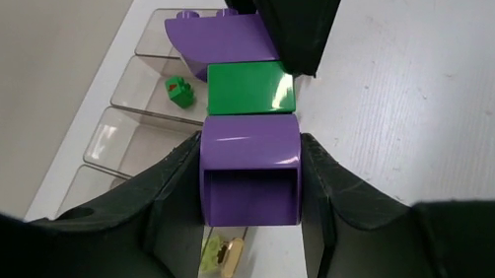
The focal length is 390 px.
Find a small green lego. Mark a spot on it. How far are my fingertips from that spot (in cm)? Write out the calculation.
Where the fingertips would meet: at (251, 140), depth ~ 14.9 cm
Small green lego: at (179, 90), depth ~ 50.5 cm
Forward = object depth - fingertip depth = 50.5 - 14.9 = 35.6 cm
Right of the fingertips ~ -10.8 cm
Down from the fingertips ~ -2.7 cm
Total distance = sqrt(forward**2 + right**2 + down**2) = sqrt(35.6**2 + (-10.8)**2 + (-2.7)**2) = 37.3 cm
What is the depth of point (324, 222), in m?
0.07
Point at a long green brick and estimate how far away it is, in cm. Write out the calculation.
Position in the image: (241, 88)
Opposite edges: (208, 89), (293, 86)
Size in pixels = sqrt((293 - 208)**2 + (89 - 86)**2) = 85 px
True size ~ 3.0 cm
Depth = focal length * true size / size in pixels = 390 * 3.0 / 85 = 13.8 cm
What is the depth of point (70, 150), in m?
0.59
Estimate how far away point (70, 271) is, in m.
0.05
